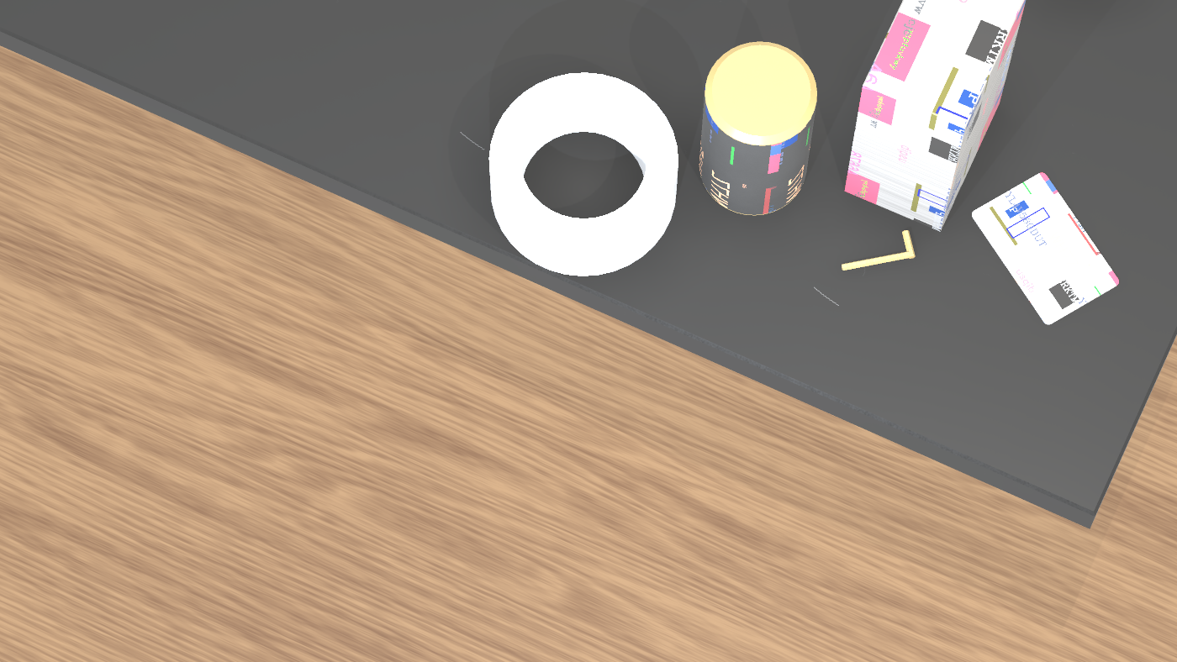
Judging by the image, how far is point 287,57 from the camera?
8.221ft

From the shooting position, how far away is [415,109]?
2.49 metres

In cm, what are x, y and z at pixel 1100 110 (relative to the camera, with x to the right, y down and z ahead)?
(31.6, -13.6, 249.6)

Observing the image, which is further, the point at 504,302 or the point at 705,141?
the point at 504,302

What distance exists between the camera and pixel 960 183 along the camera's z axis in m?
2.46

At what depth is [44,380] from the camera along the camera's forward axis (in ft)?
10.49

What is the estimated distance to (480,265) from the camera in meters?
3.23

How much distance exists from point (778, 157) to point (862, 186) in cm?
9.3

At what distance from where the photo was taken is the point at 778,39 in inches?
98.85

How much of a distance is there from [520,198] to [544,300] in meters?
0.80

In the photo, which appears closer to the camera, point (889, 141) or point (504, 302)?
point (889, 141)

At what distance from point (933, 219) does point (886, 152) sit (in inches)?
3.15

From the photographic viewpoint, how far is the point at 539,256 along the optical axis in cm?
244.6

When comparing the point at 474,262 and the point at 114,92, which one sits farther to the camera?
the point at 474,262

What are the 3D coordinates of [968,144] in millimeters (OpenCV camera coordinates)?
(225, -111, 2390)

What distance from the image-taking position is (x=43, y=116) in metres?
3.27

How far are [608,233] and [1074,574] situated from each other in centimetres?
85.5

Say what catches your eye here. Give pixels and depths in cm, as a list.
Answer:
- can (757, 128): 235.9 cm
